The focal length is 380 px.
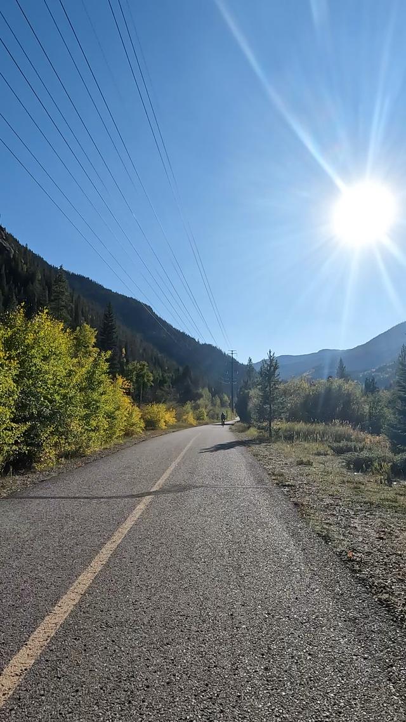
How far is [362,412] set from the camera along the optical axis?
6631cm

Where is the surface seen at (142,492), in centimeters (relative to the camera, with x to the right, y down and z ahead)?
(-115, 249, 727)

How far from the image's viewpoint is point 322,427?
29219 millimetres

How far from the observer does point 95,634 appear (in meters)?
2.61

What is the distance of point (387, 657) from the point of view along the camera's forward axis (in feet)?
7.80

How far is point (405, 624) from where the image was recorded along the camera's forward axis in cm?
277

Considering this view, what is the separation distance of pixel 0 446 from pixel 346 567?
25.0ft

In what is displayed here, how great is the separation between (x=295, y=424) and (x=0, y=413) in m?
27.7

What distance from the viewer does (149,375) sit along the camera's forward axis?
66.0m

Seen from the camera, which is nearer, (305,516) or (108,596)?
(108,596)

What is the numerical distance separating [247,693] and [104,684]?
2.56 ft

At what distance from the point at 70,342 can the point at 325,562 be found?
1501 cm

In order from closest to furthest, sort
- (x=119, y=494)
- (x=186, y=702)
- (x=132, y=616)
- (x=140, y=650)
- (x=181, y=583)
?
(x=186, y=702) < (x=140, y=650) < (x=132, y=616) < (x=181, y=583) < (x=119, y=494)

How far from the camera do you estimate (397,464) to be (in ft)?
55.5

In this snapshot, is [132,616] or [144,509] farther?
[144,509]

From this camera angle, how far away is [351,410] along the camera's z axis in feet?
215

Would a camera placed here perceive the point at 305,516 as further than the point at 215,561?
Yes

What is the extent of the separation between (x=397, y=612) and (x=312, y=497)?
4392 mm

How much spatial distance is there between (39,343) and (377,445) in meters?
23.9

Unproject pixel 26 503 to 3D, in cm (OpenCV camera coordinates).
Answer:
(-295, 239, 645)

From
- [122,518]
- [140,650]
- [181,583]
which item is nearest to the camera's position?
[140,650]

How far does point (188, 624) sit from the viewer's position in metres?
2.75

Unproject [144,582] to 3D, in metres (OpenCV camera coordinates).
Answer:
(-0.52, 1.98, 3.43)
